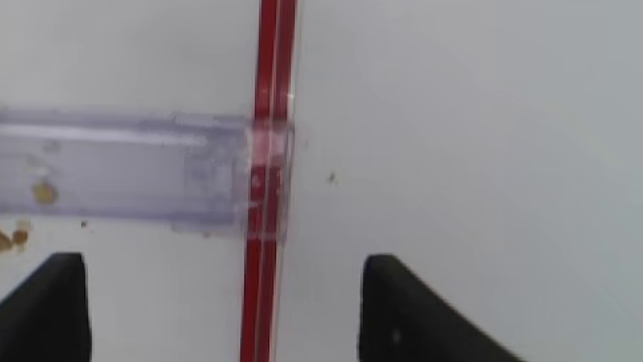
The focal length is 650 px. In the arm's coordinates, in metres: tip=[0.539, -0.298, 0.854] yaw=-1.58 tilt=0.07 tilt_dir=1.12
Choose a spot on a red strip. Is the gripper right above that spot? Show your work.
Red strip: at (270, 147)
Where the gripper would land: (241, 136)
Gap right in the picture: about 0.009 m
Gap up in the picture: about -0.003 m
Picture right, in the arm's axes = (cos(yaw), sin(yaw)) = (cos(-1.58), sin(-1.58)) = (-0.009, -1.000)
Picture up, in the arm's axes = (-sin(yaw), cos(yaw)) = (1.000, -0.009)
Move = gap right * picture right + gap up * picture up = 0.009 * (-0.009, -1.000) + (-0.003) * (1.000, -0.009) = (-0.003, -0.009) m
Target = tip + move = (0.539, -0.298) + (-0.003, -0.009) = (0.536, -0.307) m
Distance to move = sqrt((-0.003)^2 + (-0.009)^2) = 0.009 m
Lined up (within 0.02 m)? 0.009 < 0.02, so yes
